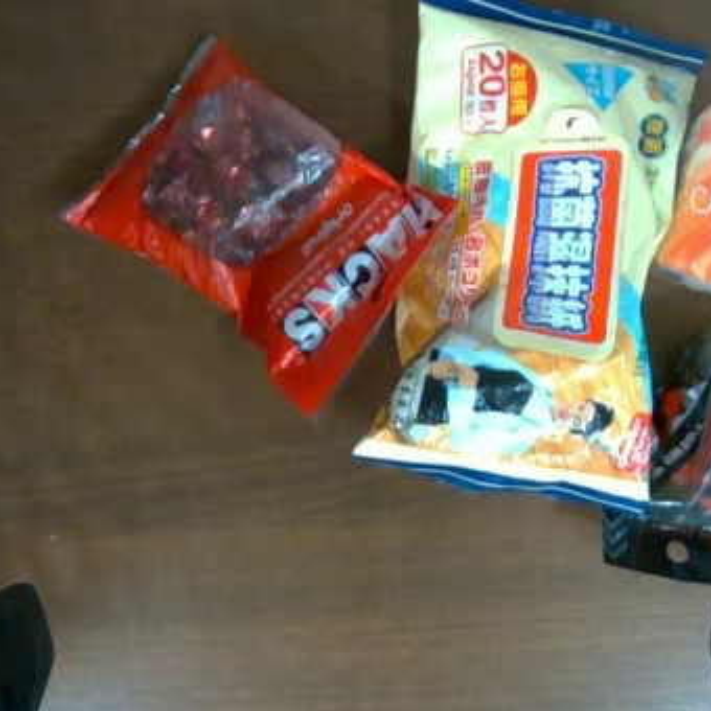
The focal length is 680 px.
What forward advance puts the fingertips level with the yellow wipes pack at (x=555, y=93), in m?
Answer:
0.249 m
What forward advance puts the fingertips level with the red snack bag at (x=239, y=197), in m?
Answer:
0.233 m
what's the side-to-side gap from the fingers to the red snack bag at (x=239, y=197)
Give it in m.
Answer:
Left 0.064 m
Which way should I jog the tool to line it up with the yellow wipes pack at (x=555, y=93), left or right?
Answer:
Right
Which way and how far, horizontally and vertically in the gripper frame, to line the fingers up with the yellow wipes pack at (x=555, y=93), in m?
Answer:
Right 0.074 m, then up 0.054 m
